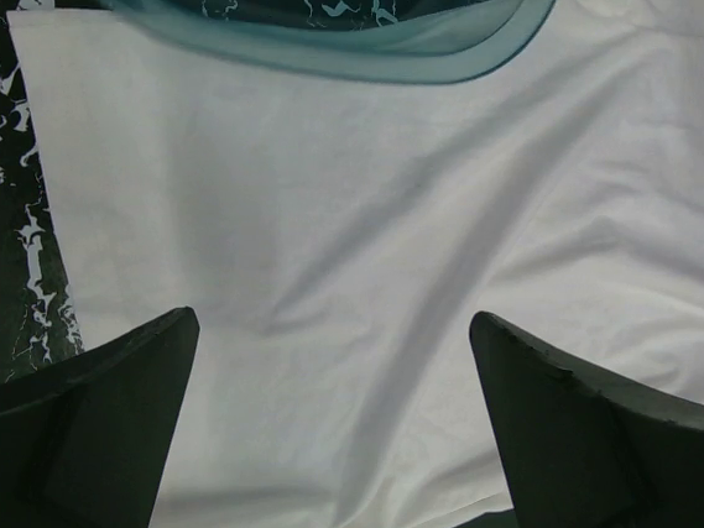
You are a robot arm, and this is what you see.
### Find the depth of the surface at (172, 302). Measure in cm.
approx. 27.7 centimetres

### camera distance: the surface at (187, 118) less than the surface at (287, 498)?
yes

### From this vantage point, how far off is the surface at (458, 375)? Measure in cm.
approx. 34.0 centimetres

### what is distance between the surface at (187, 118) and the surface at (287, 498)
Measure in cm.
approx. 24.4 centimetres

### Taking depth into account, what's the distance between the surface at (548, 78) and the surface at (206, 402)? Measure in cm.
approx. 31.3 centimetres

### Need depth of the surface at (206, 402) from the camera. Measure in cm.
approx. 28.9 centimetres

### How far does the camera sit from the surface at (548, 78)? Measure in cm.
approx. 33.5 centimetres

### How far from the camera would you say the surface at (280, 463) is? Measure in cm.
approx. 30.7 centimetres

